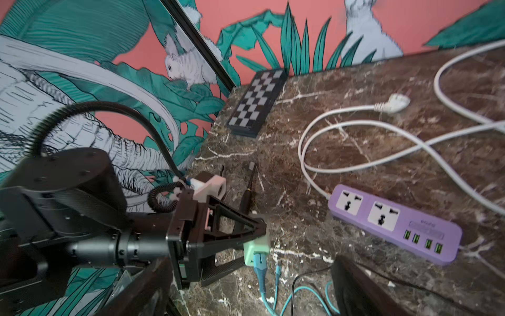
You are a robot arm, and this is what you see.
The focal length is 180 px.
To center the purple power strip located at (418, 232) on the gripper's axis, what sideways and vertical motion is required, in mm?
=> Right: 230 millimetres and down: 100 millimetres.
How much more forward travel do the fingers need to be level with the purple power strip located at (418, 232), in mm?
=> Approximately 117 millimetres.
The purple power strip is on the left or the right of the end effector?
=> Right.
